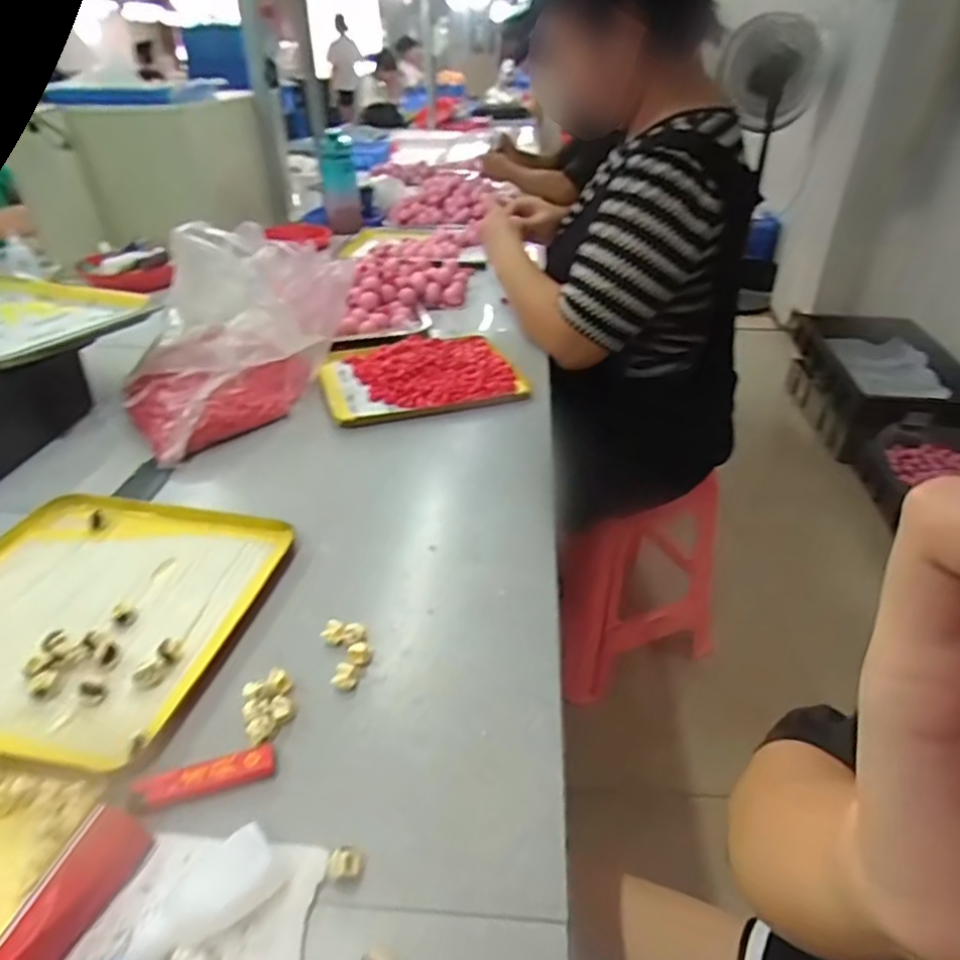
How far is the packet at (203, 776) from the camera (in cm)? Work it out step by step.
Opposite edges: (132, 799), (275, 758)
True size ≈ 8.6 cm
Size in the image = √((275 − 132)² + (799 − 758)²) = 149 px
Focal length ≈ 630 px
Depth = focal length × true size / size in the image = 630 × 8.6 / 149 = 36.4 cm
